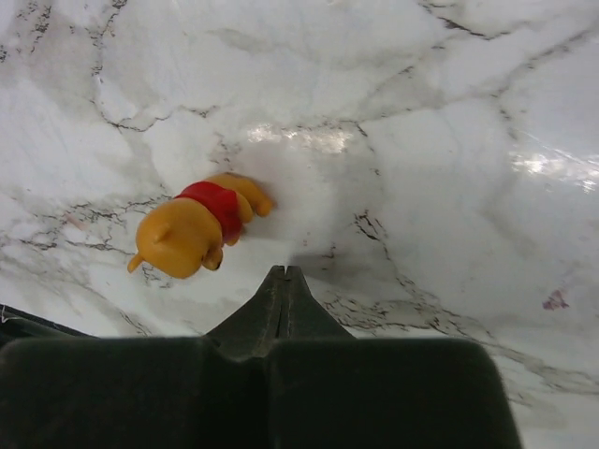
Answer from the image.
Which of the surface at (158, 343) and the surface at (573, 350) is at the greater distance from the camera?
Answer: the surface at (573, 350)
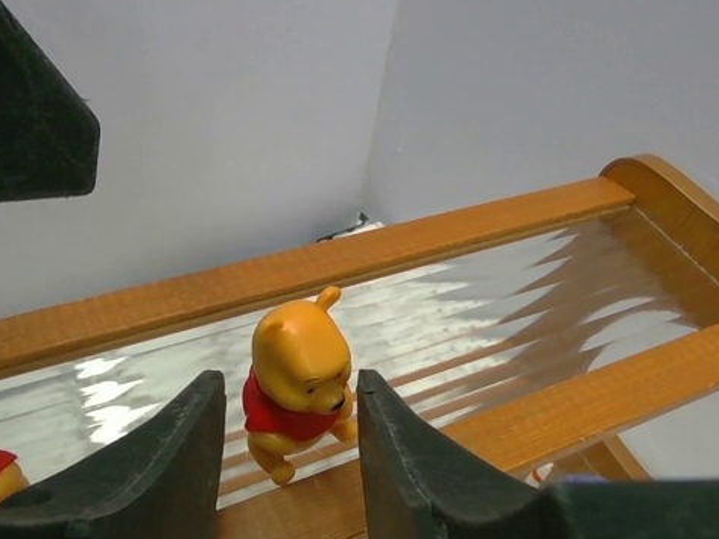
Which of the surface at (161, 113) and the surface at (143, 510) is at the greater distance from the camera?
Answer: the surface at (161, 113)
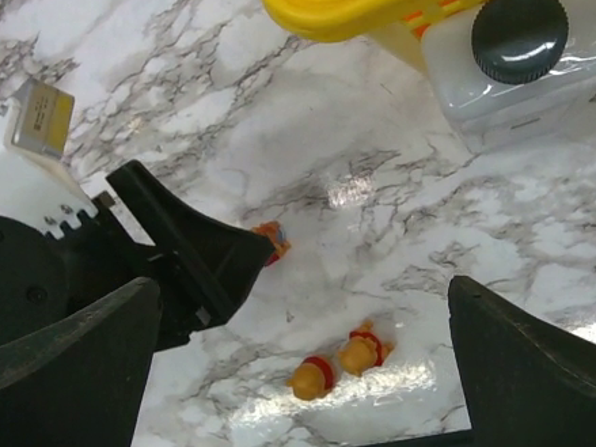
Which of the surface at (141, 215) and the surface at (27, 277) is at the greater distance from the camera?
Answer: the surface at (141, 215)
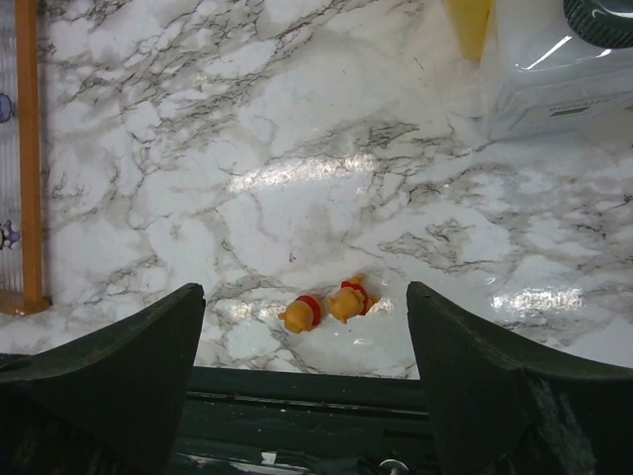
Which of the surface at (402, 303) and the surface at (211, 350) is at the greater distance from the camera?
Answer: the surface at (211, 350)
